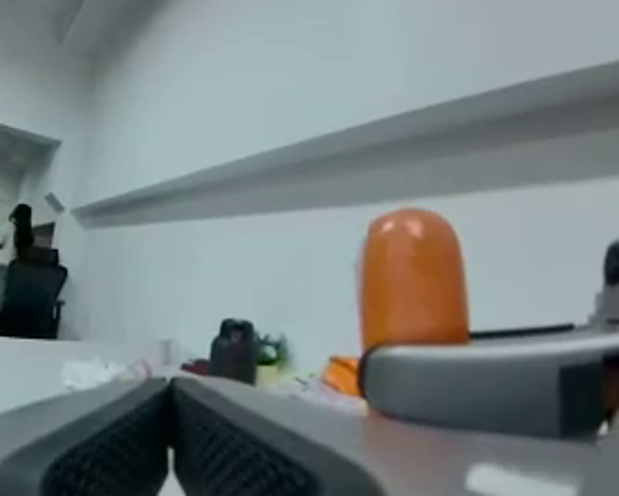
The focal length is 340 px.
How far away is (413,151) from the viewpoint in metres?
0.942

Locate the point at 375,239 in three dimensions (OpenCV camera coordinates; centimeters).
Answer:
(2.7, -0.3, 14.8)

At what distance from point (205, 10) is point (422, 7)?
1.101 m

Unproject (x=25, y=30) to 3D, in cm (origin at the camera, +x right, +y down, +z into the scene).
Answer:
(-221.9, -190.2, 179.9)

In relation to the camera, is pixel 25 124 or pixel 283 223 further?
pixel 25 124

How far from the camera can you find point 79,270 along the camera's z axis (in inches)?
83.19

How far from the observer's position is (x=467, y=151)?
2.829ft

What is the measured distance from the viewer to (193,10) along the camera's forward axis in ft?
4.687

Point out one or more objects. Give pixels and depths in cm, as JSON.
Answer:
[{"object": "food", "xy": [413, 279], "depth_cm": 13.7}]

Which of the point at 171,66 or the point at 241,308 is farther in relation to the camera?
the point at 171,66

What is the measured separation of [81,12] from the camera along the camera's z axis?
181.6cm

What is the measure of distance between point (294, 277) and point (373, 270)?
3.106 ft

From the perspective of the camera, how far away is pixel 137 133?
1594 millimetres

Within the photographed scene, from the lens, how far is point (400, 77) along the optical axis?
2.675 ft

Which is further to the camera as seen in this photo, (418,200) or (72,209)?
(72,209)

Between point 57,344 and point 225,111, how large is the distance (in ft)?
3.483

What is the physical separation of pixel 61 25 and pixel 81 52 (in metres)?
0.315

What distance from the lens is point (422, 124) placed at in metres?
0.864
